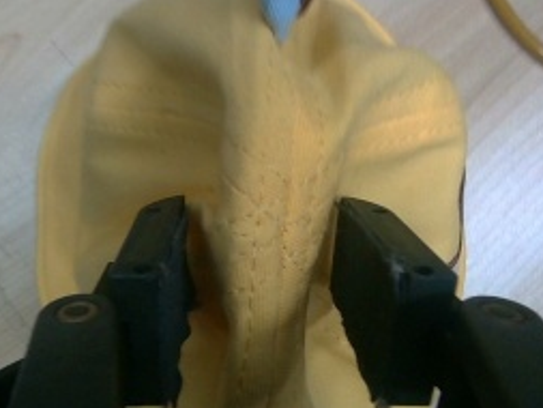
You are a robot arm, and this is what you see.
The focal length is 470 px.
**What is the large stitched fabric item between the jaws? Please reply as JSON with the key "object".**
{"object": "hat"}

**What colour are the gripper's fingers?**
The gripper's fingers are black.

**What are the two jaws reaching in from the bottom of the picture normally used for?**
Gripping and holding objects

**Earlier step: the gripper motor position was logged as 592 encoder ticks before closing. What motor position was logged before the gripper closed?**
592 encoder ticks

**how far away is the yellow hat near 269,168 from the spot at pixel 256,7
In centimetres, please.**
3.2cm.

